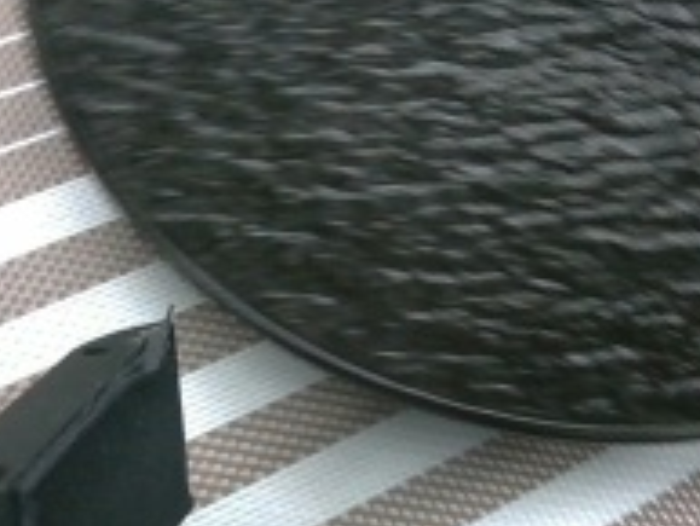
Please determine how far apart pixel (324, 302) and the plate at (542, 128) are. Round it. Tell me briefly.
~6 cm
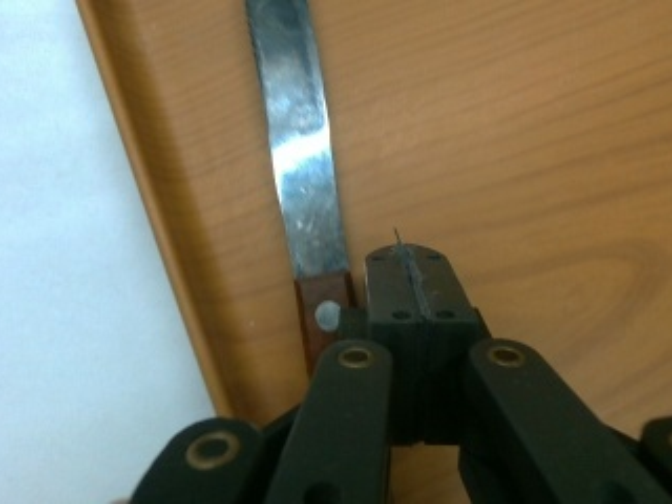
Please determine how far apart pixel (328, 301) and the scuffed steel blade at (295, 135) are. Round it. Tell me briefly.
~4 cm
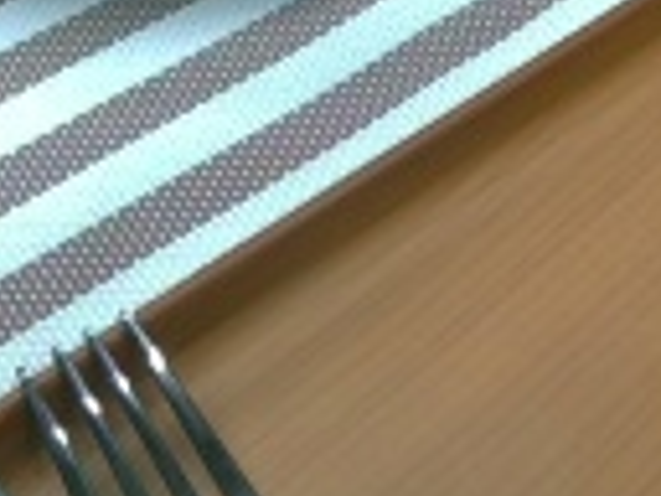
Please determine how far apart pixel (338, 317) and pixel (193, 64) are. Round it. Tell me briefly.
~6 cm
